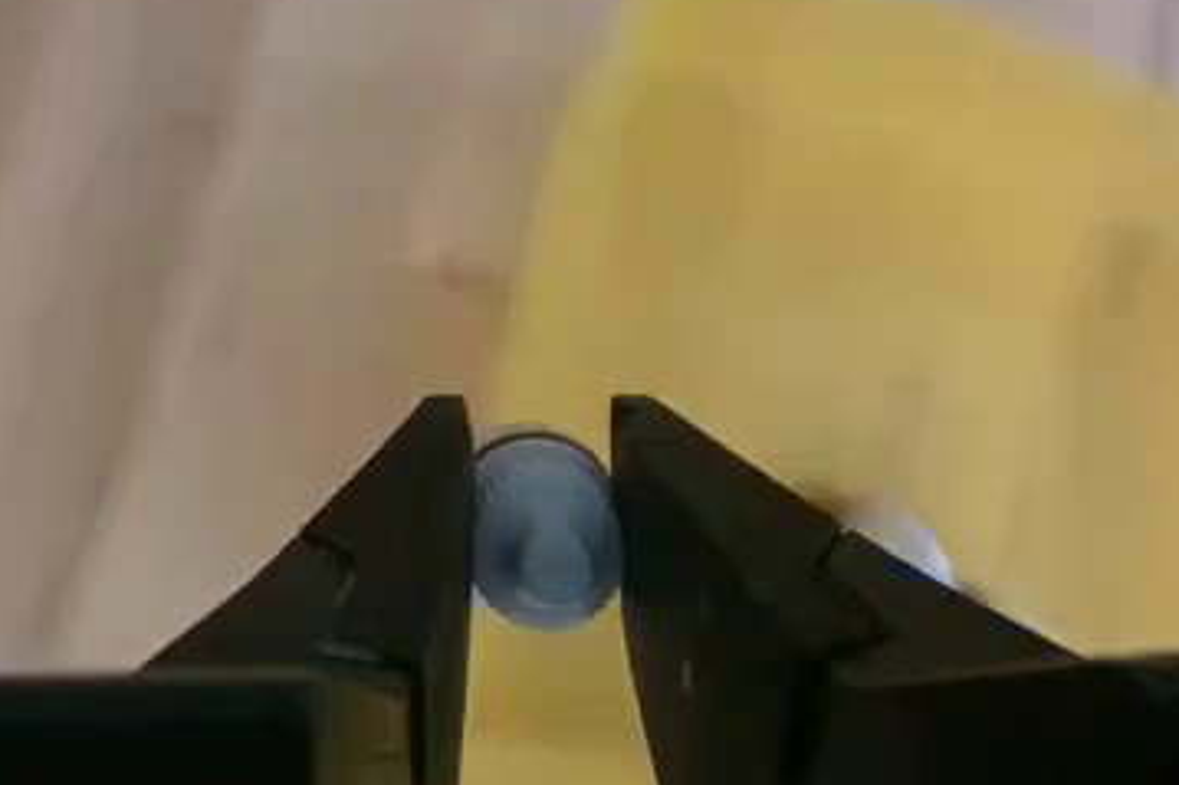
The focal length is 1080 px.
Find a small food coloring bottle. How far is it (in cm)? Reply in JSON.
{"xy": [543, 530], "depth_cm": 9.8}
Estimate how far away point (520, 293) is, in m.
0.259
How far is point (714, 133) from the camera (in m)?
0.269
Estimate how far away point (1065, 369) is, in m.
0.285
